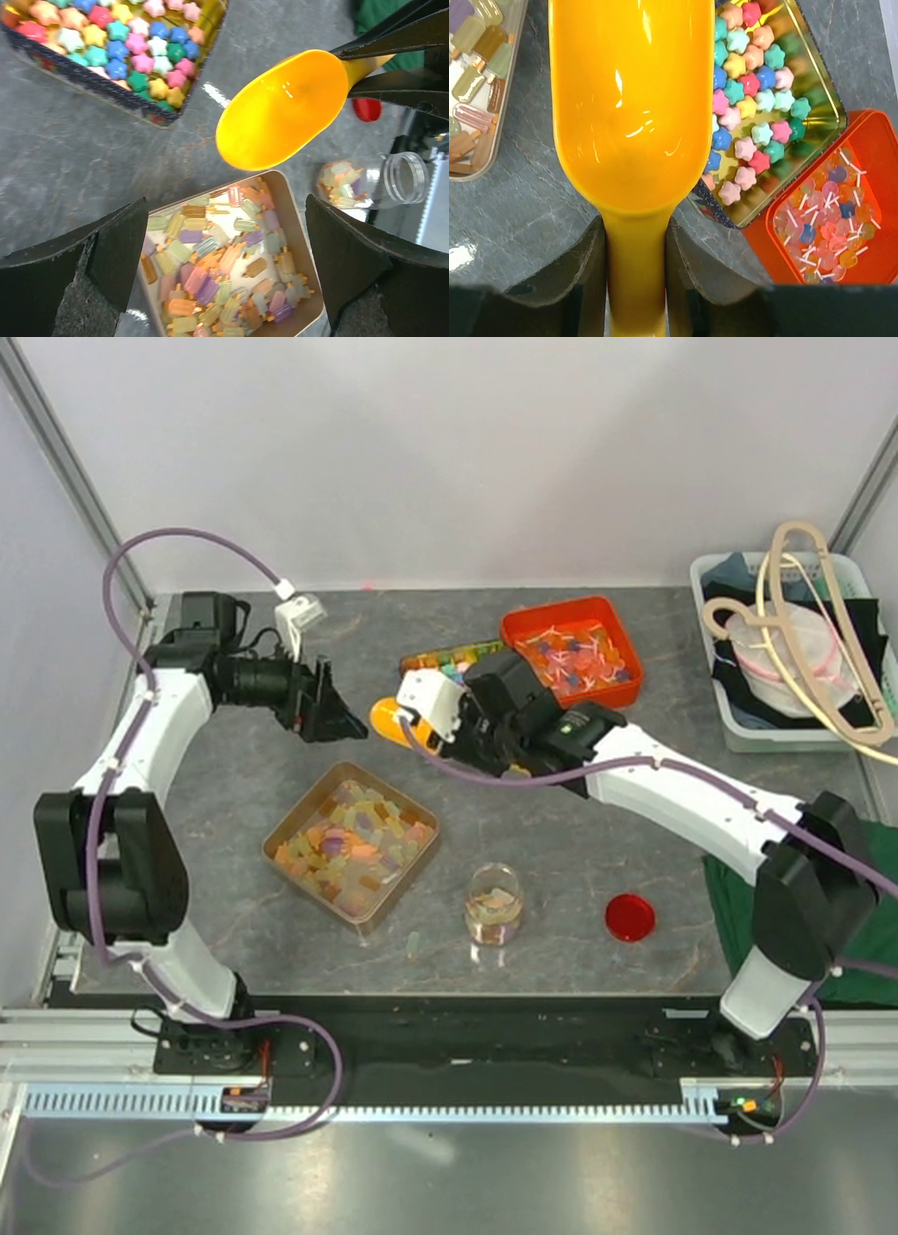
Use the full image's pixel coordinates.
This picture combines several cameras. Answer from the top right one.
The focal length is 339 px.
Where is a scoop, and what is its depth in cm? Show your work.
Location: (626, 91)
Edges: (567, 177), (699, 177)
Size in the image = 699 - 567 = 132 px
Actual size: about 4.9 cm
Distance = focal length * actual size / size in the image = 339 * 4.9 / 132 = 12.6 cm
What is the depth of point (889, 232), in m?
0.423
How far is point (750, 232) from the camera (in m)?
0.344
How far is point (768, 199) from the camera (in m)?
0.318
